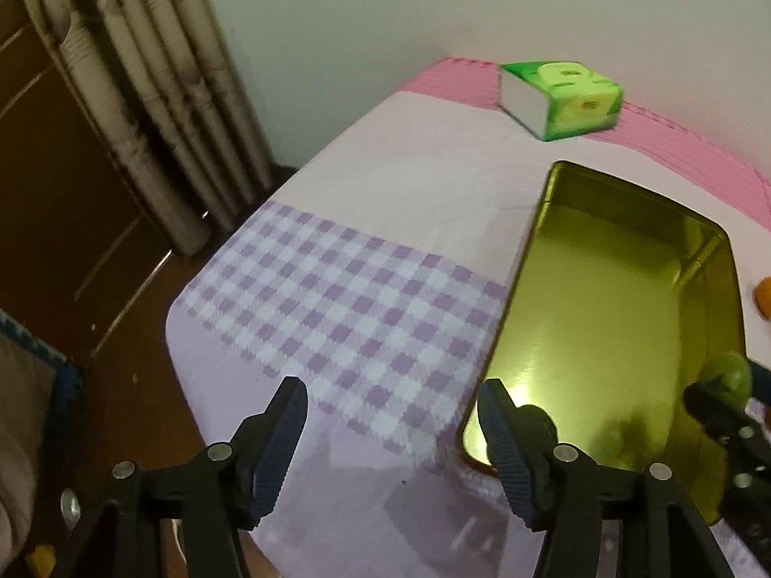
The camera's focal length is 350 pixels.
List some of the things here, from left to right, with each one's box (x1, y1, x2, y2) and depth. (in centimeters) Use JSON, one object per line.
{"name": "gold metal tray", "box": [483, 162, 745, 523], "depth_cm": 22.5}
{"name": "green tissue pack", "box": [499, 61, 623, 141], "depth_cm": 29.1}

